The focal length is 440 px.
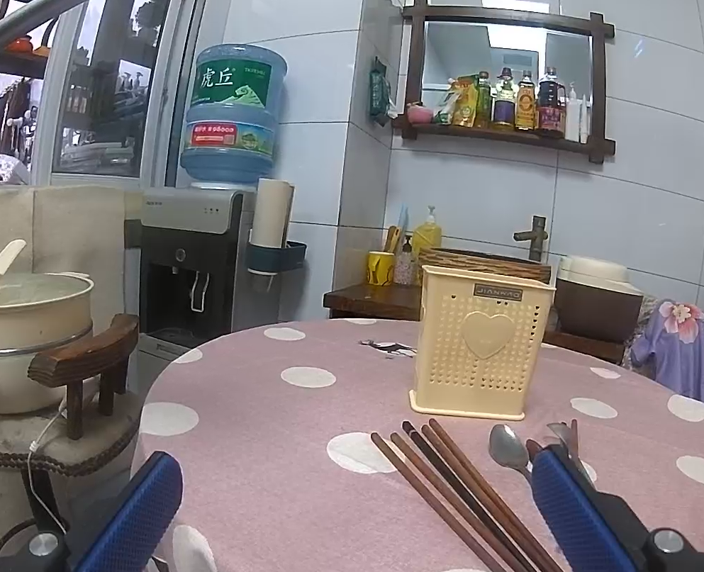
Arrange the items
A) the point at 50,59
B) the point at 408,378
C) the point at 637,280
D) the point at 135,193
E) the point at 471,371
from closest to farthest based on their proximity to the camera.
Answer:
the point at 471,371
the point at 408,378
the point at 50,59
the point at 135,193
the point at 637,280

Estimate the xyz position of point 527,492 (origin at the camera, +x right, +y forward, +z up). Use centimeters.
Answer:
(14.5, 30.6, -16.7)

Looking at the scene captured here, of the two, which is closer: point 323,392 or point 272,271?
point 323,392

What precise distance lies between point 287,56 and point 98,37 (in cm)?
58.1

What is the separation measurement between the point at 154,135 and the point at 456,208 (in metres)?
1.02

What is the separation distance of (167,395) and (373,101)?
3.586ft

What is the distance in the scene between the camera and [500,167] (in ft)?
4.61

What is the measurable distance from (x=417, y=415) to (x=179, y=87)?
120.9cm

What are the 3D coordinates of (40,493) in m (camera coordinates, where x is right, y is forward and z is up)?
(-0.514, 0.514, -0.323)

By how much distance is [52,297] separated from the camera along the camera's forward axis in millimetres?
642

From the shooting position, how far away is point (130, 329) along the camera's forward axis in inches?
23.39

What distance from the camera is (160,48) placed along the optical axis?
1.08 meters

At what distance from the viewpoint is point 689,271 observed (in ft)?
3.88

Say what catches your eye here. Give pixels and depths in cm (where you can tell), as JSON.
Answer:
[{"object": "cream pot", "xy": [12, 320], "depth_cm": 45.1}, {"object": "water dispenser", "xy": [193, 263]}, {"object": "chopsticks", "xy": [469, 511], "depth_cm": 27.9}, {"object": "spoon", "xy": [508, 451], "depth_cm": 35.7}]

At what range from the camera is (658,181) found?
47.10 inches

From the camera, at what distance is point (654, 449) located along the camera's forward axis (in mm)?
380

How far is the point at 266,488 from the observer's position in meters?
0.29

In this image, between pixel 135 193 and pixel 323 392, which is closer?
pixel 323 392
